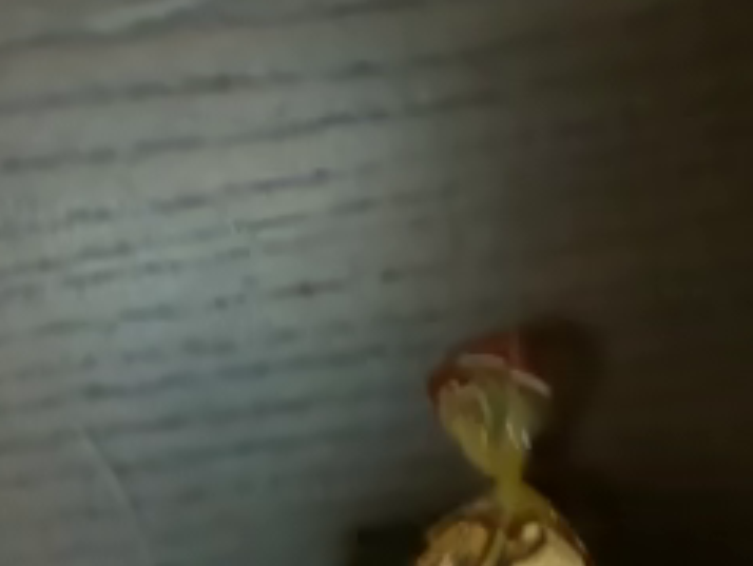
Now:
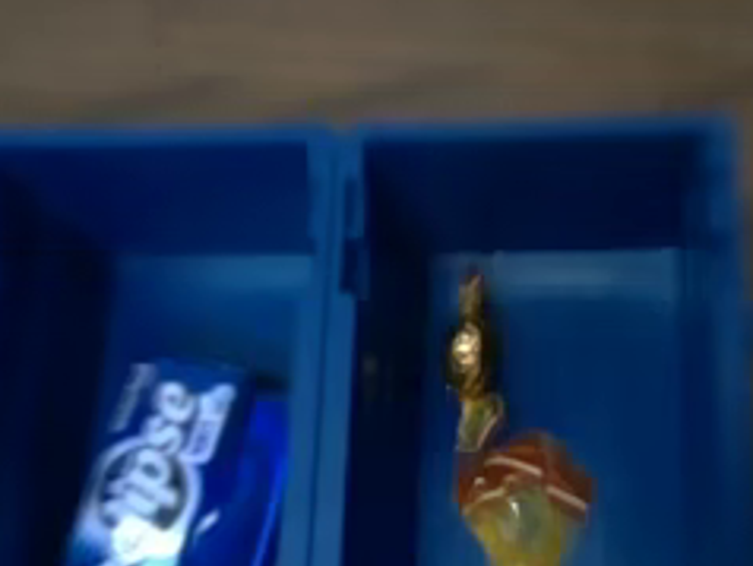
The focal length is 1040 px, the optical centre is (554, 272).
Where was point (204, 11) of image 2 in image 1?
out of view
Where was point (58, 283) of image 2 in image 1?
out of view
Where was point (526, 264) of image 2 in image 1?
out of view
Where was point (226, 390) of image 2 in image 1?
out of view
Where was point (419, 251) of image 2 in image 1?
out of view
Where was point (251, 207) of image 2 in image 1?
out of view
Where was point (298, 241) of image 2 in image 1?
out of view
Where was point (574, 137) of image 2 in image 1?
out of view
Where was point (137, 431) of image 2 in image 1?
out of view
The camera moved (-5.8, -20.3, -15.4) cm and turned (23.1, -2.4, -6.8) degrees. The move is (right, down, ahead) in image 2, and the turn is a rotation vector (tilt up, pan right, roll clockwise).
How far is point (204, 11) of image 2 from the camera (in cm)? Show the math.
Match in image 1: out of view, so can't triangulate
Depth ≈ 37.2 cm
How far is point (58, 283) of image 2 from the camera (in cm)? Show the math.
Match in image 1: out of view, so can't triangulate
Depth ≈ 30.0 cm
